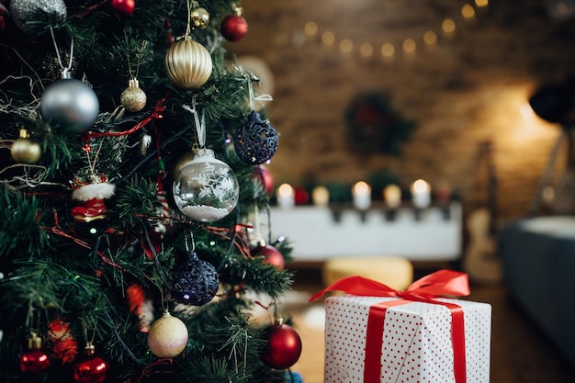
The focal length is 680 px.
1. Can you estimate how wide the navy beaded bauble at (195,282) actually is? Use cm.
Roughly 6 centimetres.
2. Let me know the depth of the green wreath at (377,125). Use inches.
Roughly 130 inches.
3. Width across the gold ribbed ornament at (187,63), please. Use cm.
Roughly 6 centimetres.
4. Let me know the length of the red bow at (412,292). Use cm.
Roughly 24 centimetres.
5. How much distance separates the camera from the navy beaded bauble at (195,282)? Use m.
Roughly 0.90 metres.
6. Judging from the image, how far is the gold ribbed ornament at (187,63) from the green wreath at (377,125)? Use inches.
Roughly 97 inches.
